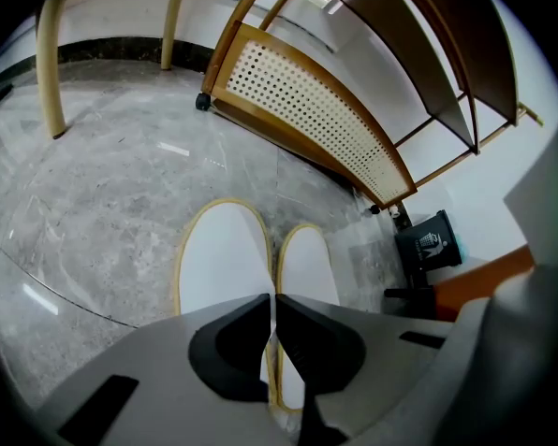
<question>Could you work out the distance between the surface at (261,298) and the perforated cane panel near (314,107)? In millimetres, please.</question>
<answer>323 millimeters</answer>
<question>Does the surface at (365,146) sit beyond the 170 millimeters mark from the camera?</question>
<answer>Yes</answer>
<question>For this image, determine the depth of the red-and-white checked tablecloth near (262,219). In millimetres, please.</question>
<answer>No red-and-white checked tablecloth in this image</answer>
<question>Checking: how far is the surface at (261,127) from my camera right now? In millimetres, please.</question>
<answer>279 millimeters</answer>
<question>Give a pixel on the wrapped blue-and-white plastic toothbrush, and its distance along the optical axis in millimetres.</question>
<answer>Can't see any wrapped blue-and-white plastic toothbrush</answer>
